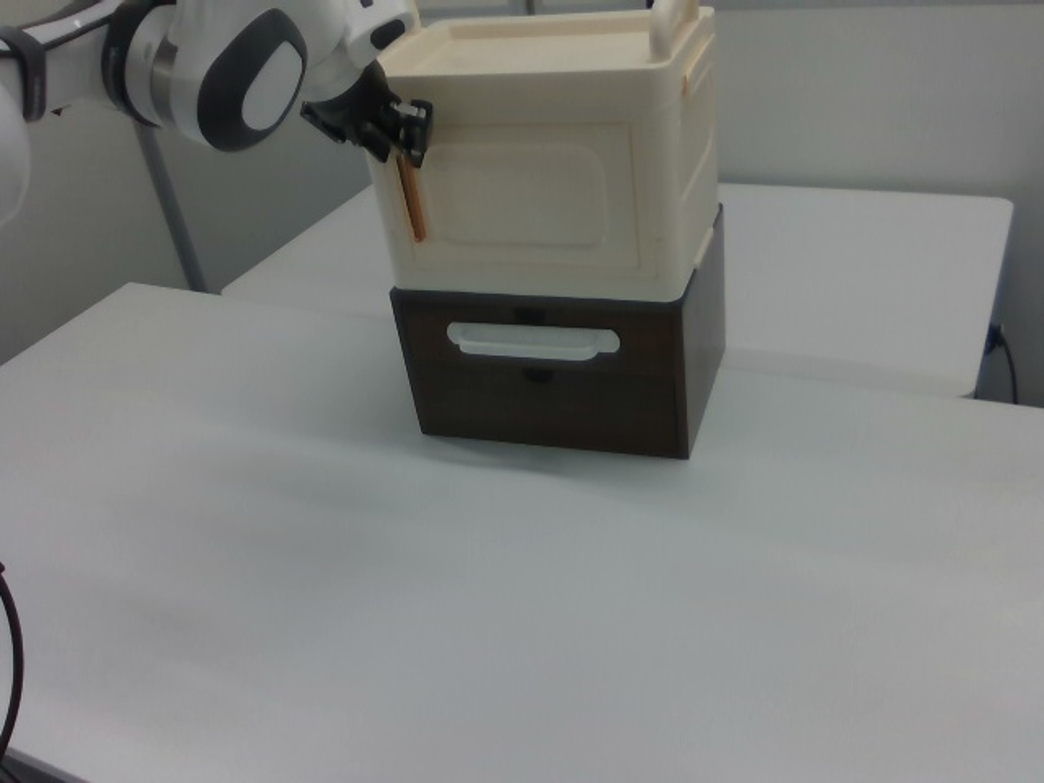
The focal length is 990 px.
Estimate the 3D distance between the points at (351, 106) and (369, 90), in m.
0.022
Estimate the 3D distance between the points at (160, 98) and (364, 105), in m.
0.203
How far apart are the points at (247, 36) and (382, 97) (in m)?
0.196
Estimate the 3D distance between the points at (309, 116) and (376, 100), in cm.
10.3
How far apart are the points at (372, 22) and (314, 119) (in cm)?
17.3
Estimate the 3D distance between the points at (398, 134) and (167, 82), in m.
0.280
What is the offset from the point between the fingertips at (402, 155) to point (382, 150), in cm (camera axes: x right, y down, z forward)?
-2.1, -0.5, -0.2
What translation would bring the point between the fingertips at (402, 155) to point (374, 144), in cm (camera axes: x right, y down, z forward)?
-2.6, -0.7, -2.1
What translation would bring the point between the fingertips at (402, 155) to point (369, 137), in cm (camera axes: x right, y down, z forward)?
-3.0, -1.1, -3.1
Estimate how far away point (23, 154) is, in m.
0.596
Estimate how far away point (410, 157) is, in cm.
102.1
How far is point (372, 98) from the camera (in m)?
0.905
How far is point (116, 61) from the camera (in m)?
0.757
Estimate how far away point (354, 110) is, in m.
0.900
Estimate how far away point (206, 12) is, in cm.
72.2
